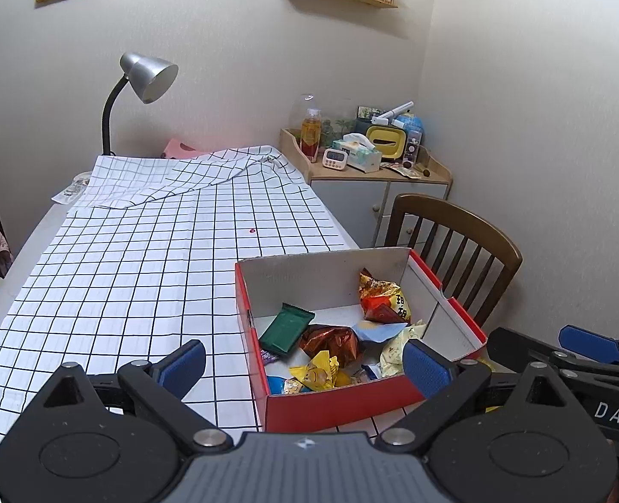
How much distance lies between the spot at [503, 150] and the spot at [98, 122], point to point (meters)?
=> 1.420m or so.
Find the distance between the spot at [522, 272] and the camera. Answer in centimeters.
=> Maybe 88.4cm.
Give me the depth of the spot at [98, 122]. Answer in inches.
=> Somewhere near 35.7in.
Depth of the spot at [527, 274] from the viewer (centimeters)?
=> Maybe 86.6cm.
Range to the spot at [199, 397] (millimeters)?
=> 352mm.
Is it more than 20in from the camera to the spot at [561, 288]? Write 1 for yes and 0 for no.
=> 1
